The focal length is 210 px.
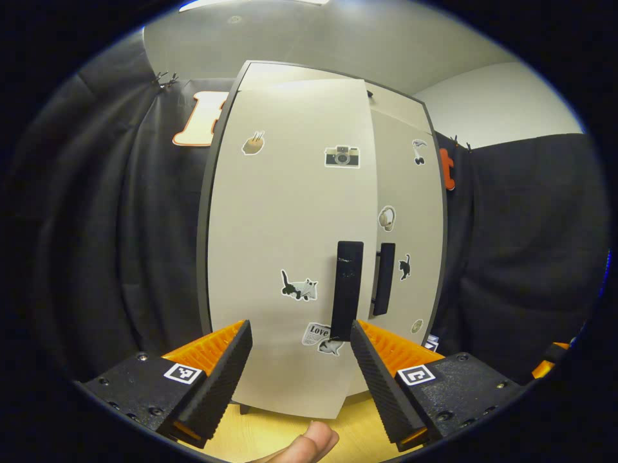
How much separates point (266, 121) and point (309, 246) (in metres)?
0.236

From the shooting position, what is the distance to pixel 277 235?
10.59 inches

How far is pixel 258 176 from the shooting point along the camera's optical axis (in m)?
0.277

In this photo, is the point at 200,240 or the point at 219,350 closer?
the point at 219,350

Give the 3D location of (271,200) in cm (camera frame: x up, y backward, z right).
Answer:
(4.8, -27.3, -5.0)

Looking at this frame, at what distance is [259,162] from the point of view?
0.913 ft

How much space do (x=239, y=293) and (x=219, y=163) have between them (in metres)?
0.225

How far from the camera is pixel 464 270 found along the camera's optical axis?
76.2 cm

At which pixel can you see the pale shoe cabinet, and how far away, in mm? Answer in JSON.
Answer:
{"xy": [291, 212], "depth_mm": 269}

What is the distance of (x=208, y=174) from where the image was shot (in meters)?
0.283

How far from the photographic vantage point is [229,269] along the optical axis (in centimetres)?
26.9

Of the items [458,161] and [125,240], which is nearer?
[125,240]

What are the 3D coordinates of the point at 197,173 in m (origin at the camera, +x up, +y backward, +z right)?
(0.220, -0.581, -0.365)

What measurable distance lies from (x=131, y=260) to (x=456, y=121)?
7.206 feet

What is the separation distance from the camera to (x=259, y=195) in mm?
274

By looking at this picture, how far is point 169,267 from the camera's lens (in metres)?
0.564

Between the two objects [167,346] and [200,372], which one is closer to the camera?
[200,372]

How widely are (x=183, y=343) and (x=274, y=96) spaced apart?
2.966ft
